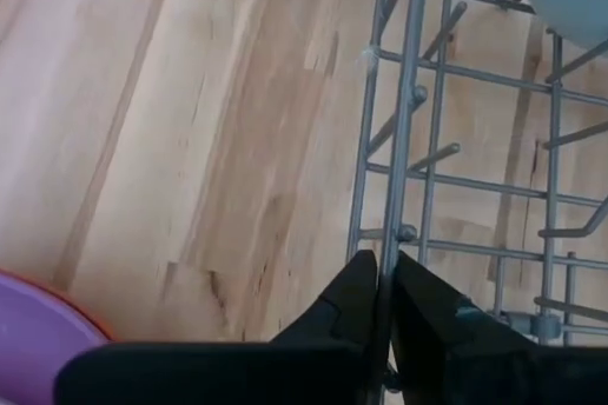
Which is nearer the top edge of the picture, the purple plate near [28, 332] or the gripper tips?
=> the gripper tips
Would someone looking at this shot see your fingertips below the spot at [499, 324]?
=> nope
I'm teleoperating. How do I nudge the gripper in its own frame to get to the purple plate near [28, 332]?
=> left: 15.6 centimetres, down: 6.3 centimetres and forward: 4.4 centimetres
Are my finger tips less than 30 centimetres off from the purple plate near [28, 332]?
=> yep
